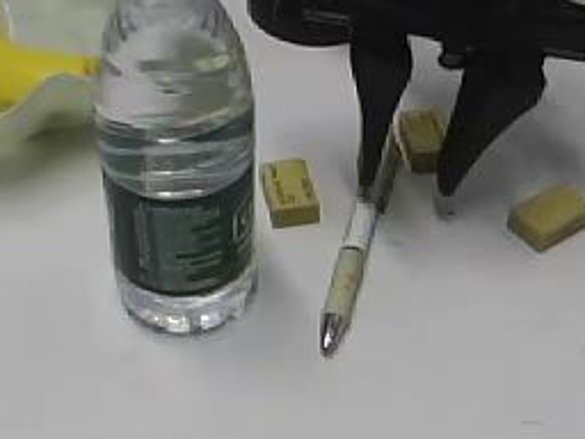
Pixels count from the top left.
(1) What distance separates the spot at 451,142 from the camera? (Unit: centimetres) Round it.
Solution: About 48 centimetres.
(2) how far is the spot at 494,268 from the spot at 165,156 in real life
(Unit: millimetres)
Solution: About 171 millimetres.
